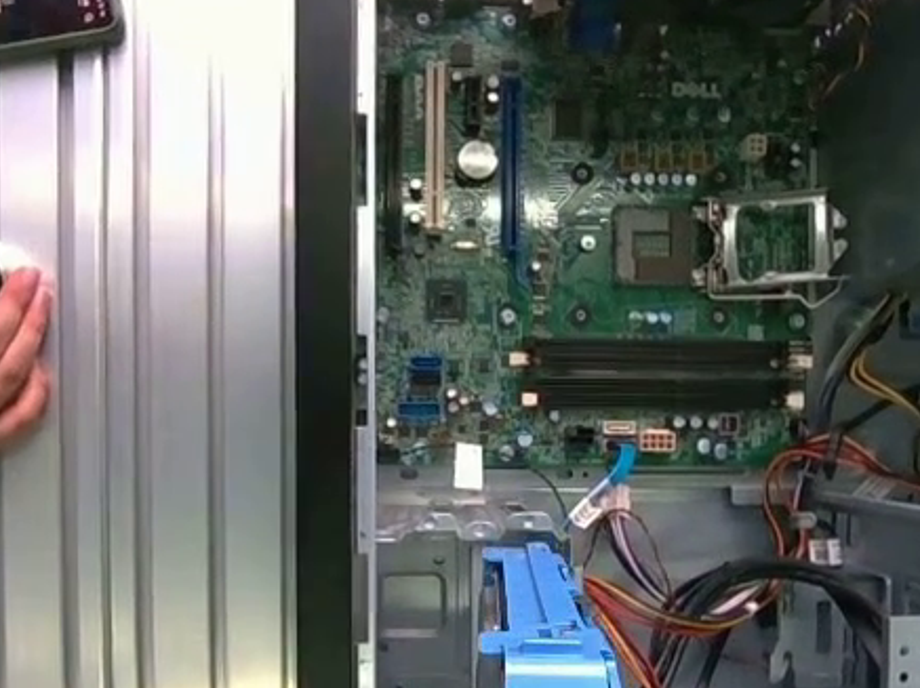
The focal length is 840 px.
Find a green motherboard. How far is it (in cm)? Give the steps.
Location: (550, 333)
Opposite edges: (590, 464), (596, 54)
Size in the image = √((596 − 590)² + (464 − 54)²) = 410 px
Physical size ≈ 21.9 cm
Depth = focal length × physical size / size in the image = 840 × 21.9 / 410 = 44.9 cm
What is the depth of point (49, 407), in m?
0.447
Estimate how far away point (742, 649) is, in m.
0.473
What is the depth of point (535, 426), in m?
0.445
